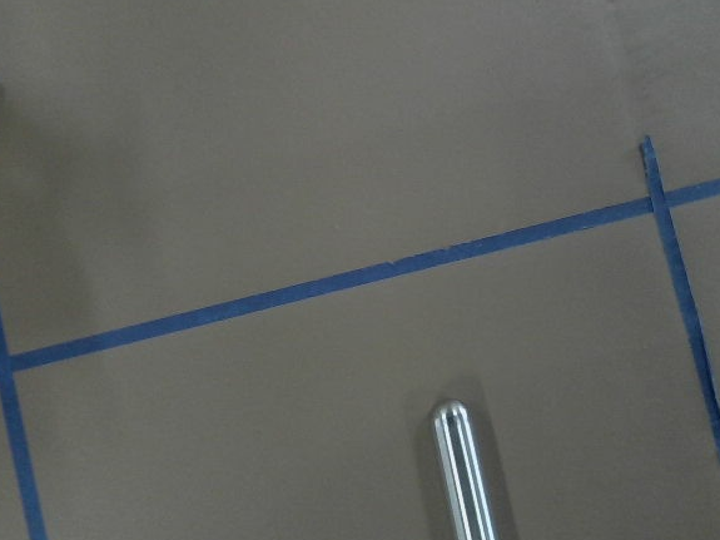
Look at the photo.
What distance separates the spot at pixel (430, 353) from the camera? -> Roughly 0.342 m.
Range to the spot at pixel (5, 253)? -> Roughly 0.343 m from the viewpoint.
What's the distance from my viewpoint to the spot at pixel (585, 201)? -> The depth is 0.351 m.
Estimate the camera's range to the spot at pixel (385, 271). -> Its depth is about 0.345 m.
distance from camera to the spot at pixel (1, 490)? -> I'd say 0.332 m.
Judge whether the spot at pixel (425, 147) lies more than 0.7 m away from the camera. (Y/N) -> N
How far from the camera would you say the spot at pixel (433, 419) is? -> About 0.329 m.
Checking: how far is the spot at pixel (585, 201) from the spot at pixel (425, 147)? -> Close to 0.102 m.
